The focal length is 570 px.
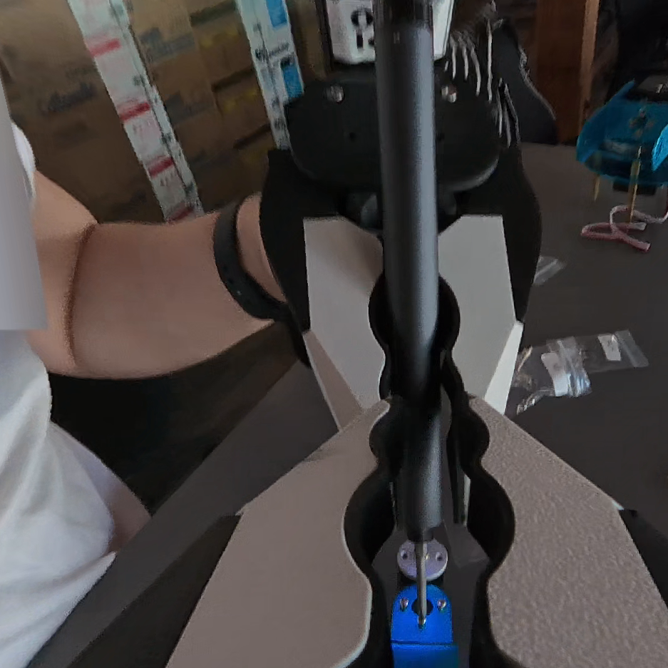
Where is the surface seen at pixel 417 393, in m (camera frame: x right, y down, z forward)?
(0.025, 0.018, 0.166)

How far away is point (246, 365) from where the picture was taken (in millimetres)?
2328

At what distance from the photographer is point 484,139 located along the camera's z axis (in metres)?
0.211

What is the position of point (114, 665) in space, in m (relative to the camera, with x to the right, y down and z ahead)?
(-0.027, 0.041, 0.070)

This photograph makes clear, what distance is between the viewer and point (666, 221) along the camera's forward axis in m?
0.501

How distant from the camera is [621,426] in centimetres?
31.5

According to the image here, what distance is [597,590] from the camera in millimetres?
70

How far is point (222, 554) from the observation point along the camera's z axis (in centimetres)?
8.7

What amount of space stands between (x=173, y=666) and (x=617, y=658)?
0.179 ft

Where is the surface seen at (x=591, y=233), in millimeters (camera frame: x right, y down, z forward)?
(228, -87, 501)

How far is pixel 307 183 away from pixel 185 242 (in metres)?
0.173

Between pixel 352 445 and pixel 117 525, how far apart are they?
0.960 ft

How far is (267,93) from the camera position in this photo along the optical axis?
11.885 ft

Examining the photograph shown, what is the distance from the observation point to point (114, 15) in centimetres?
282.4

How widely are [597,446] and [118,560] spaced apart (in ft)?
0.895

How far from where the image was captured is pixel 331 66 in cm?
23.0
